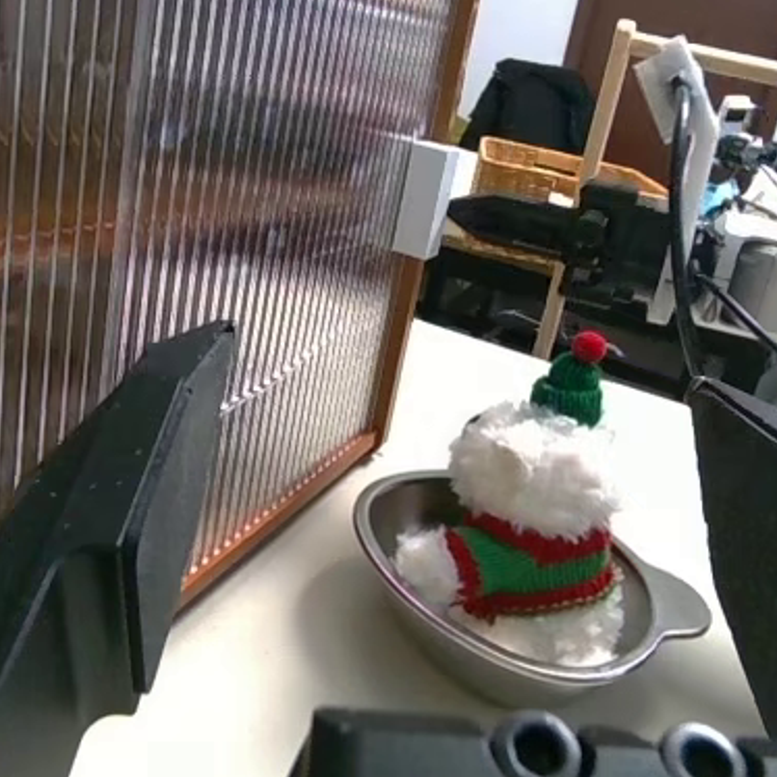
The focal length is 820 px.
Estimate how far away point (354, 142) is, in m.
0.341
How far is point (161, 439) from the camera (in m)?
0.079
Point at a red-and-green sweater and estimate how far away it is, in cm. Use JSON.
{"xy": [512, 570], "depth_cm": 33.9}
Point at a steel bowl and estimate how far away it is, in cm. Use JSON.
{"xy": [665, 609], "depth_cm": 35.1}
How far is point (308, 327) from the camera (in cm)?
36.0
